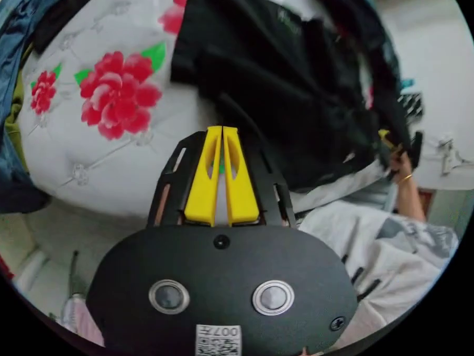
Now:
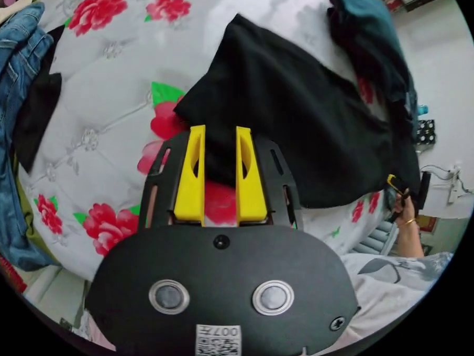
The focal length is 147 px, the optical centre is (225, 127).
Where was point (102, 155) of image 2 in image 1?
[128, 17]
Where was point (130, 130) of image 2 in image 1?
[156, 4]
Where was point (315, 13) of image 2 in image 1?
out of view
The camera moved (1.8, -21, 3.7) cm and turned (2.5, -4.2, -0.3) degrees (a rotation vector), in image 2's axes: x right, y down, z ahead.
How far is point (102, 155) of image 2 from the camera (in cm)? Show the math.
Same point in image 1: (128, 17)
Lens distortion: too large to triangulate
Depth: about 15.4 cm
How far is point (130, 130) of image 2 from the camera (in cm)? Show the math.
Same point in image 1: (156, 4)
Lens distortion: too large to triangulate
Depth: about 16.7 cm
